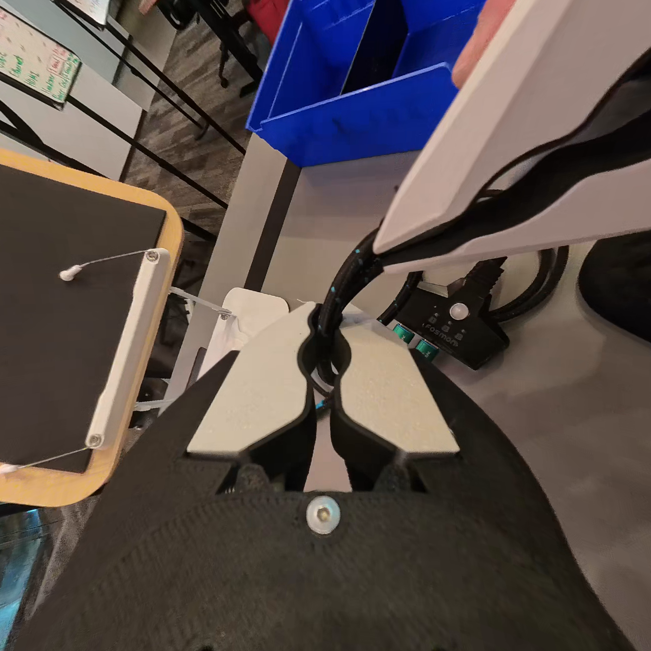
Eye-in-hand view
camera to the black HDMI switch at x=458, y=329 distance pls
Use centimeters. Round it.
Answer:
about 24 centimetres
camera to the spot at x=241, y=77 distance pls
Use centimeters. Round it.
Answer:
about 235 centimetres
camera to the spot at x=270, y=468 distance pls
Use centimeters. Round it.
Answer:
about 7 centimetres
camera to the spot at x=3, y=601 distance pls
Use centimeters. Round it.
Answer:
about 262 centimetres
camera to the spot at x=404, y=376 distance pls
Use centimeters. Round it.
Answer:
about 8 centimetres
camera to the spot at x=14, y=306 distance pls
Use centimeters. Round it.
Answer:
about 27 centimetres
